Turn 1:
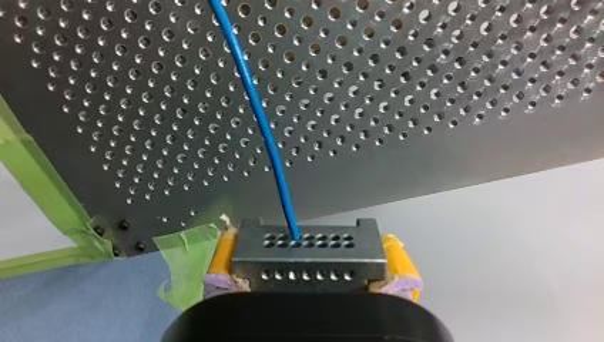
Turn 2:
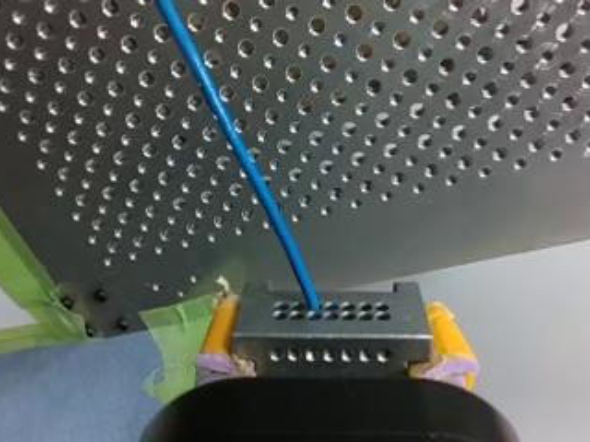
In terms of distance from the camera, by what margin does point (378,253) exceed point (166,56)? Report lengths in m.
Roughly 0.061 m
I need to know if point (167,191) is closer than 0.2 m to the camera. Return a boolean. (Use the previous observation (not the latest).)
False
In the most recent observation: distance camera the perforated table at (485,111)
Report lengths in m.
Roughly 0.308 m
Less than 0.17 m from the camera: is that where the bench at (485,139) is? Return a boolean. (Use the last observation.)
False
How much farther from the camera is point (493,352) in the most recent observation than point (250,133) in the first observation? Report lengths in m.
0.061 m
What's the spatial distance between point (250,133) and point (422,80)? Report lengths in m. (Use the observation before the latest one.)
Roughly 0.145 m
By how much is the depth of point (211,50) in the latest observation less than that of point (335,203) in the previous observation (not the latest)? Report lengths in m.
0.097 m
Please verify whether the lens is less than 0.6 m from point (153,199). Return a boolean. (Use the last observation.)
True
